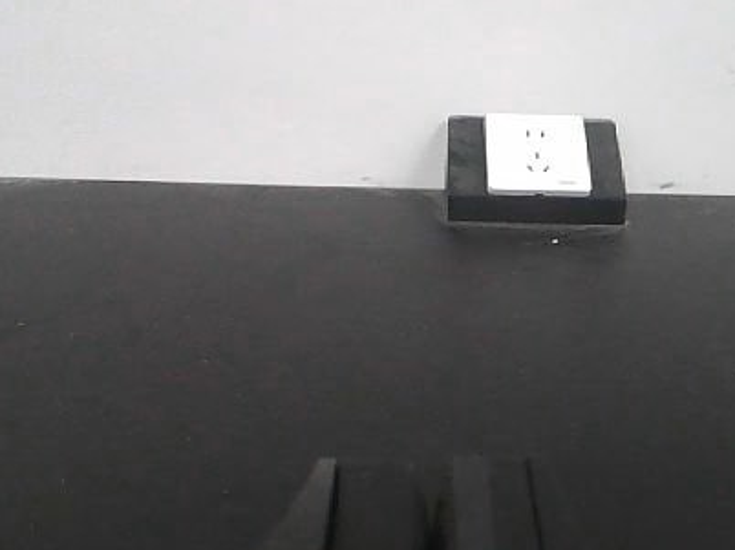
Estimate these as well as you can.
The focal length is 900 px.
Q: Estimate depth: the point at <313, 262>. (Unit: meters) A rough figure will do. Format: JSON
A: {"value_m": 0.65}
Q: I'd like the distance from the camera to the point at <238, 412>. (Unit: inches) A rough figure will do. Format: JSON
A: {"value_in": 18}
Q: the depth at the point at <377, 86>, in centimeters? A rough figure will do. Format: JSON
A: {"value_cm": 78}
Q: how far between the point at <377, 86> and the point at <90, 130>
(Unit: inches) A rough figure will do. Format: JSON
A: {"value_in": 10}
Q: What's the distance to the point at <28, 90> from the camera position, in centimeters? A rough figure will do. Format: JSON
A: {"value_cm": 80}
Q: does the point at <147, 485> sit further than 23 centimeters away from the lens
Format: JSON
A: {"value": true}
